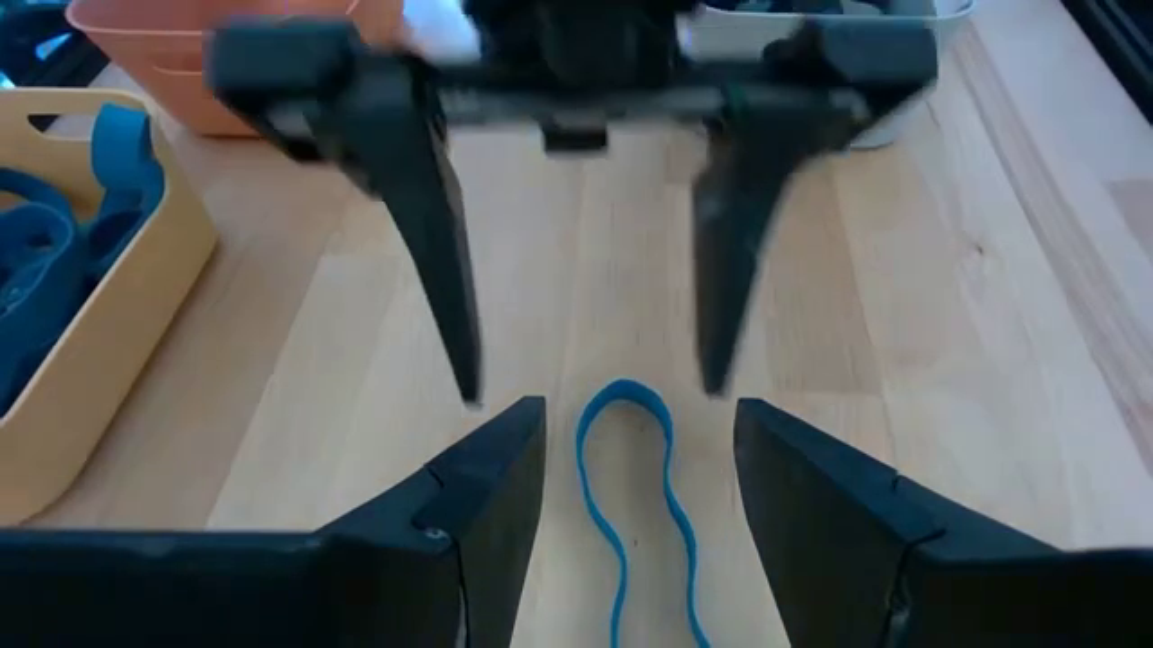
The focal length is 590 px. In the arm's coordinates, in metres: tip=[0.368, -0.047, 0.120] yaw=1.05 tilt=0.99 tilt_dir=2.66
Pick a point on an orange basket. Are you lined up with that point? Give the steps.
Orange basket: at (146, 33)
Spot straight below the gripper: (630, 591)
Error right in the picture ~ -0.250 m
Error up in the picture ~ 0.266 m
Picture right, in the arm's axes = (cos(yaw), sin(yaw)) = (cos(1.05), sin(1.05)) = (0.498, 0.867)
Picture up, in the arm's axes = (-sin(yaw), cos(yaw)) = (-0.867, 0.498)
Move = error right * picture right + error up * picture up = -0.250 * (0.498, 0.867) + 0.266 * (-0.867, 0.498) = (-0.355, -0.084) m
New position = tip + move = (0.368, -0.047) + (-0.355, -0.084) = (0.013, -0.131) m
Distance to move = sqrt((-0.355)**2 + (-0.084)**2) = 0.365 m
Lined up (within 0.02 m)? 0.365 >= 0.02, so no
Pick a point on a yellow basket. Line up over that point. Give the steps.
Yellow basket: at (54, 423)
Spot straight below the gripper: (630, 591)
Error right in the picture ~ -0.228 m
Error up in the picture ~ 0.057 m
Picture right, in the arm's axes = (cos(yaw), sin(yaw)) = (cos(1.05), sin(1.05)) = (0.498, 0.867)
Picture up, in the arm's axes = (-sin(yaw), cos(yaw)) = (-0.867, 0.498)
Move = error right * picture right + error up * picture up = -0.228 * (0.498, 0.867) + 0.057 * (-0.867, 0.498) = (-0.163, -0.169) m
New position = tip + move = (0.368, -0.047) + (-0.163, -0.169) = (0.205, -0.216) m
Distance to move = sqrt((-0.163)**2 + (-0.169)**2) = 0.235 m
Lined up to begin with (within 0.02 m)? 0.235 >= 0.02, so no
